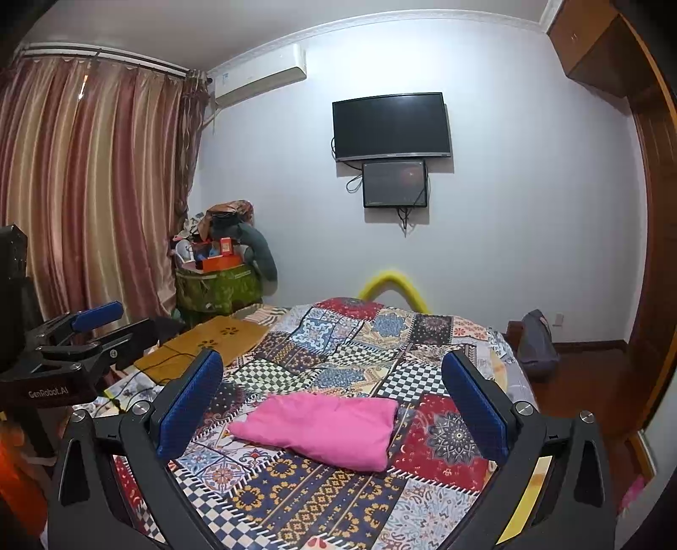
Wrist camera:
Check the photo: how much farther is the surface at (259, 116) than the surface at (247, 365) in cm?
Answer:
101 cm.
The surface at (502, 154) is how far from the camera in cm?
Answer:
122 cm.
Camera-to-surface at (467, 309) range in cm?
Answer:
154 cm.
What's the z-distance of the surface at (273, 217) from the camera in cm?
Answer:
189 cm.
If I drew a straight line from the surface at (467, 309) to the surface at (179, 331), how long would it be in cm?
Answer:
172 cm.
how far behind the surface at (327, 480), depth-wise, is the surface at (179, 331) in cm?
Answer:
89 cm.
